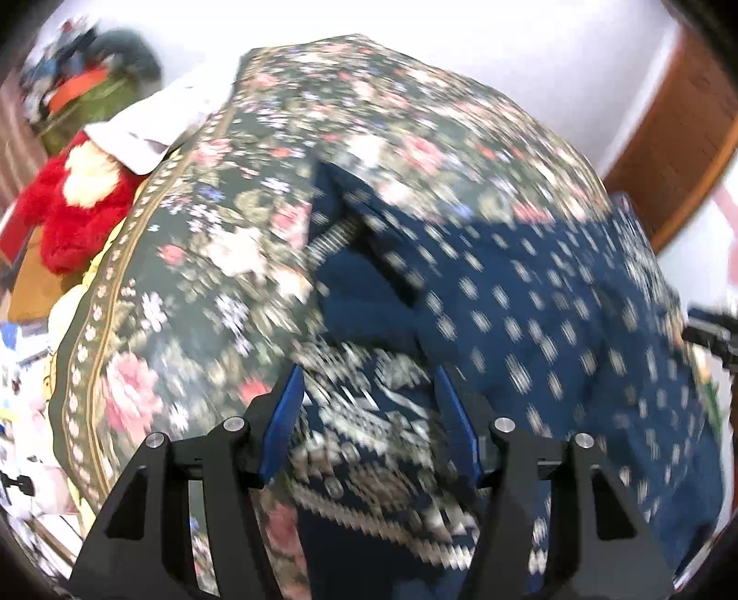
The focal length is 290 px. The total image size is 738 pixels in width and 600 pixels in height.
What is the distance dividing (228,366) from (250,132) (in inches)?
11.72

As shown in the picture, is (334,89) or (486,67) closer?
(334,89)

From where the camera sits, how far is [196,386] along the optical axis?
15.3 centimetres

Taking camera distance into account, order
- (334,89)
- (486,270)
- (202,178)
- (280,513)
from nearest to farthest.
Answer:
(280,513)
(486,270)
(202,178)
(334,89)

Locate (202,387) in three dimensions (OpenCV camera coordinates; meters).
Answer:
(-0.107, 0.056, 0.155)

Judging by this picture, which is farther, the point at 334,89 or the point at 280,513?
the point at 334,89

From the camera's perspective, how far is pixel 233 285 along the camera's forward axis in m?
0.204

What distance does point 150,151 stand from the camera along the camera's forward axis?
291mm

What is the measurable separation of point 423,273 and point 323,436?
137 millimetres

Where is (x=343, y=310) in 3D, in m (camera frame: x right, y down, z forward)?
(-0.019, 0.008, 0.211)

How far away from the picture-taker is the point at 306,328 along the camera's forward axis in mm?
220

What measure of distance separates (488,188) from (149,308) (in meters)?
0.353

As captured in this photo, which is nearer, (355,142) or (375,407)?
(375,407)

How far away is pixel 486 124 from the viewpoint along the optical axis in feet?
1.124

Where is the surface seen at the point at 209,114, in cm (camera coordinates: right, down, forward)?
(-29.3, -34.0, 37.9)

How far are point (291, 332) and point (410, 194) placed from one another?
198 mm

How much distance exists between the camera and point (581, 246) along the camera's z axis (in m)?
0.227

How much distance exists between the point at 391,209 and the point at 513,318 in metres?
0.124

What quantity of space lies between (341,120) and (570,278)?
0.350 metres

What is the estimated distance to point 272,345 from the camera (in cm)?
19.9

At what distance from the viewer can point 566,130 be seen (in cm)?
133.2

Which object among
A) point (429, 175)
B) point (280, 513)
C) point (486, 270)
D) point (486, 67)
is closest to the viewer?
point (280, 513)

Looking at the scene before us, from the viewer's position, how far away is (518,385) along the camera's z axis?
169 millimetres
